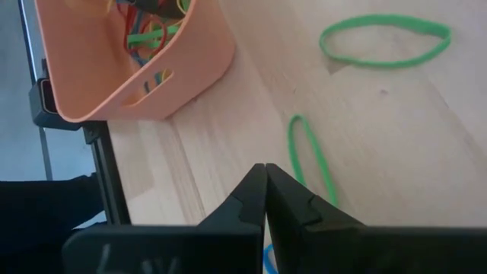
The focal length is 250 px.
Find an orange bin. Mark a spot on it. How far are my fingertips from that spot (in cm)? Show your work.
Where the fingertips would meet: at (266, 178), depth ~ 10.9 cm
Orange bin: at (99, 79), depth ~ 23.7 cm
Forward = object depth - fingertip depth = 23.7 - 10.9 = 12.8 cm
Right of the fingertips ~ -14.9 cm
Down from the fingertips ~ -7.3 cm
Straight-line distance = sqrt(forward**2 + right**2 + down**2) = sqrt(12.8**2 + (-14.9)**2 + (-7.3)**2) = 21.0 cm
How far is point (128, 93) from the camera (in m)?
0.164
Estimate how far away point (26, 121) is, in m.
2.032
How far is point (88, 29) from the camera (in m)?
0.261
